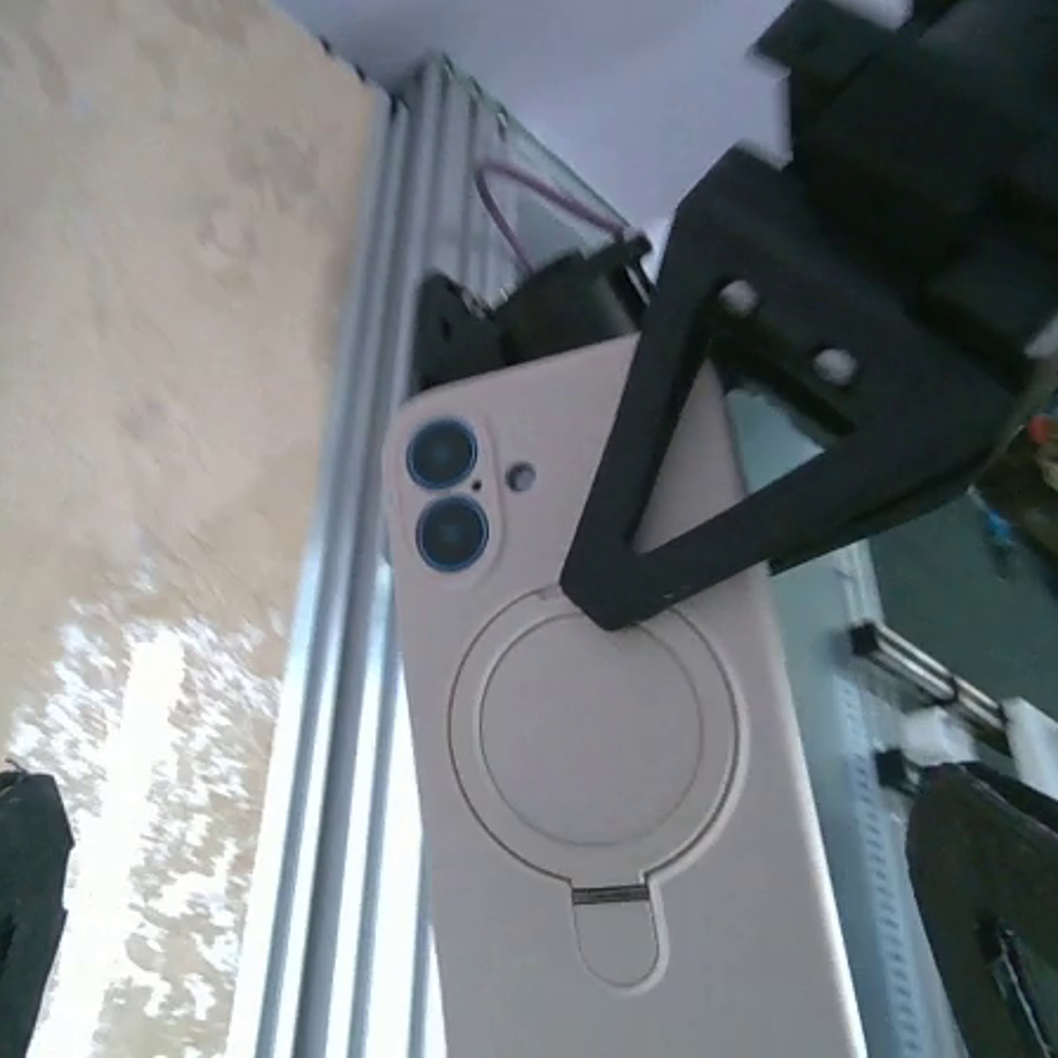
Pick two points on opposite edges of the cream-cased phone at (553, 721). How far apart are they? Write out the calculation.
True span ≈ 7.3 cm
Edges: (415, 739), (787, 691)
Apparent span = √((787 - 415)² + (739 - 691)²) = 375 px
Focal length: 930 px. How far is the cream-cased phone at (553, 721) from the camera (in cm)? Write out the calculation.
Distance = focal length · true span / apparent span = 930 · 7.3 / 375 = 18.1 cm
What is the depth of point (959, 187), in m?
0.134
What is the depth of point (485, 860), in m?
0.179
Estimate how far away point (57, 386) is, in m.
0.366
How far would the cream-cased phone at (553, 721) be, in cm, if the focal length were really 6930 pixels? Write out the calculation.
Distance = focal length · true span / apparent span = 6930 · 7.3 / 375 = 134.9 cm
